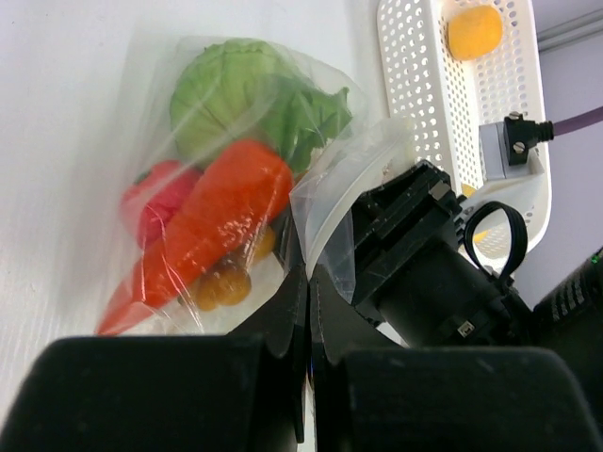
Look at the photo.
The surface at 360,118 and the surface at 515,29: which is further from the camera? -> The farther one is the surface at 515,29.
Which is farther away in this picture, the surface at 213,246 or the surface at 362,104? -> The surface at 362,104 sits farther back.
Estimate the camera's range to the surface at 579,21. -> The camera is 25.0 inches from the surface at 579,21.
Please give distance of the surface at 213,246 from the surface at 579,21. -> Around 30.4 inches, point to point.
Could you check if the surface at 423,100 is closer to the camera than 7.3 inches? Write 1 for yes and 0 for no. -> 0
